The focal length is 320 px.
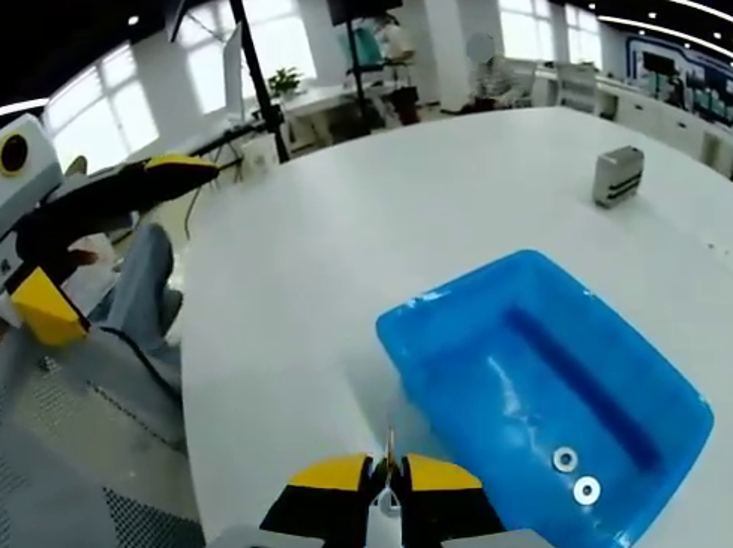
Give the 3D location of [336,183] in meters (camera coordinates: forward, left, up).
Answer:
(0.479, 0.047, 0.141)

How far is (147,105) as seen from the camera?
290.2 cm

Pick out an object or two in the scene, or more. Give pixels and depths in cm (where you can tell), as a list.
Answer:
- tweezers [388,446]
- blue container [427,351]: 19.3 cm

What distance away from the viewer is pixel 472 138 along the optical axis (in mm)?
568

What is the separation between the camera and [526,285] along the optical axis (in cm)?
19.4

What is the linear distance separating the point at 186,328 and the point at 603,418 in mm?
356

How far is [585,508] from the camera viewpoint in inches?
3.91

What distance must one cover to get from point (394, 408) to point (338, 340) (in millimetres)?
72

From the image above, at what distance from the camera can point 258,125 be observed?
678 millimetres

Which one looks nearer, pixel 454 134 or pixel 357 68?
pixel 454 134

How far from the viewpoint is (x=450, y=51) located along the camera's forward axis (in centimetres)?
314.7

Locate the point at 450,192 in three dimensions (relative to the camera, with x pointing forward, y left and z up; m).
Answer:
(0.387, -0.106, 0.106)

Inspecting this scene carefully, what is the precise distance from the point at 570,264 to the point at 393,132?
0.558 meters

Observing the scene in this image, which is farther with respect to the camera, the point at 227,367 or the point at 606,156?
the point at 606,156

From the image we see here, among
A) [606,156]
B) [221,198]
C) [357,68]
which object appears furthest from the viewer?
[357,68]

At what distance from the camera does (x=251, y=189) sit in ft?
1.844

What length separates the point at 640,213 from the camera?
0.293m

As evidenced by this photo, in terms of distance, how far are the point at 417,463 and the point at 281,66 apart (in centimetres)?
443.2
